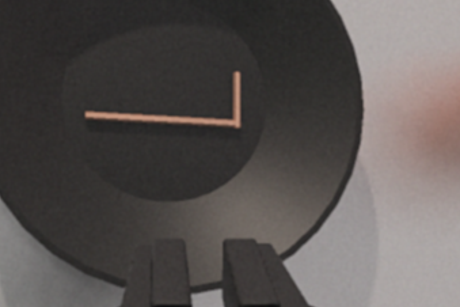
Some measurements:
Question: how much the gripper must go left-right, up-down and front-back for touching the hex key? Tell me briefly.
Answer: 0.001 m left, 0.005 m up and 0.121 m forward, gripper frame.

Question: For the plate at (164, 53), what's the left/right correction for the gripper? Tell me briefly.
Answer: Should be 0.007 m left.

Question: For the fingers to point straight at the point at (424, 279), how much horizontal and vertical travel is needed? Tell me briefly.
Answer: Slide 0.108 m right and 0.065 m down.

